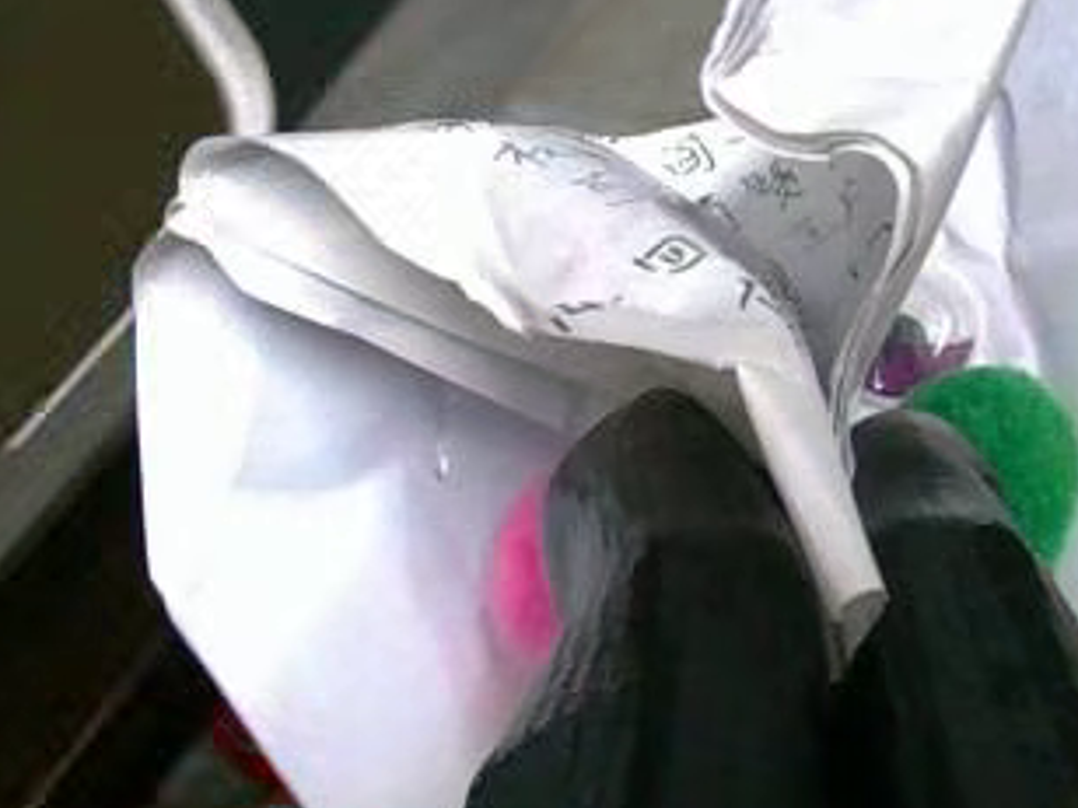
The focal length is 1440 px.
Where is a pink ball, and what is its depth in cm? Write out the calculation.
Pixel: (526, 620)
Edge pixels: (514, 496), (526, 657)
Apparent size = √((526 − 514)² + (657 − 496)²) = 161 px
Real size ≈ 1.3 cm
Depth = focal length × real size / apparent size = 1440 × 1.3 / 161 = 11.6 cm
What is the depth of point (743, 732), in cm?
6.1
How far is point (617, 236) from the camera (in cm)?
10.4
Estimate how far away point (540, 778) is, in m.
0.063
